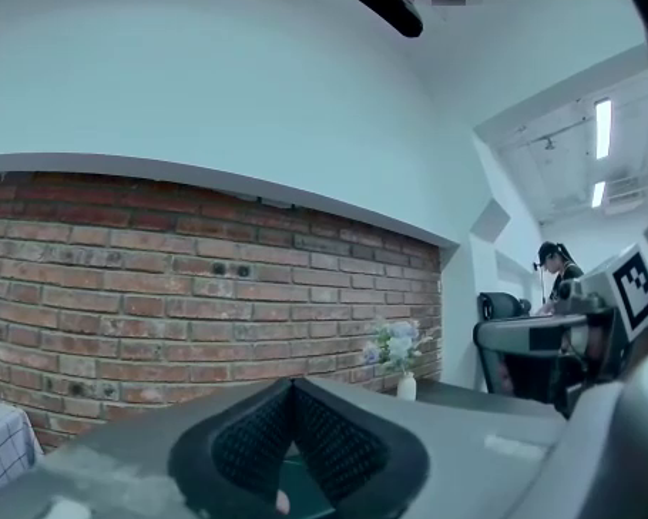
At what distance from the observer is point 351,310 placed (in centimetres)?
76.0

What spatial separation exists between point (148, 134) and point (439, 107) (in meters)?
1.592

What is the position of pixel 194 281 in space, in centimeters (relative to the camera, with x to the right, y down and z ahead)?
(-33.5, 5.7, 49.0)

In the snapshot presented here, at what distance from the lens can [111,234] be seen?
1.254ft

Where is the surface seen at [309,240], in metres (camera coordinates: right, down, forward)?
(-0.046, -0.064, 0.712)

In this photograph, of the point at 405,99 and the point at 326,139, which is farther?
the point at 405,99

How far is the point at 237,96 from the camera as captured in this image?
1.644 ft

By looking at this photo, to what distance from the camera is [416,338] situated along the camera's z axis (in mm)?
588

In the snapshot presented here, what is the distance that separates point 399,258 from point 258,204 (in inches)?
25.68

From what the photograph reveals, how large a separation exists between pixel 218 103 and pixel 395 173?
0.671m

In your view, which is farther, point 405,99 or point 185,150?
point 405,99

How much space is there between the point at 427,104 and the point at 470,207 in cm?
82.5

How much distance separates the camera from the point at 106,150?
11.71 inches

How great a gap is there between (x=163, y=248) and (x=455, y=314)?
1276mm

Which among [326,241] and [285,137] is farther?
[326,241]

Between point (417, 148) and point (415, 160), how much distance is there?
109mm

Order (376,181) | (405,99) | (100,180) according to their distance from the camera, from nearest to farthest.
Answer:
1. (100,180)
2. (376,181)
3. (405,99)

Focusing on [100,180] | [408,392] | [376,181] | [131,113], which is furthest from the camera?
[376,181]

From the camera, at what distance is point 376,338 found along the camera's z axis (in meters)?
0.684

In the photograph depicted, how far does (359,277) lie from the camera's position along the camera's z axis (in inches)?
31.82

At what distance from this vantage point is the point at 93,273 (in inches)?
13.48

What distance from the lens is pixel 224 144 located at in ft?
1.511

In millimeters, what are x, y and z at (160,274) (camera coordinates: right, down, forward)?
(-411, 36, 443)
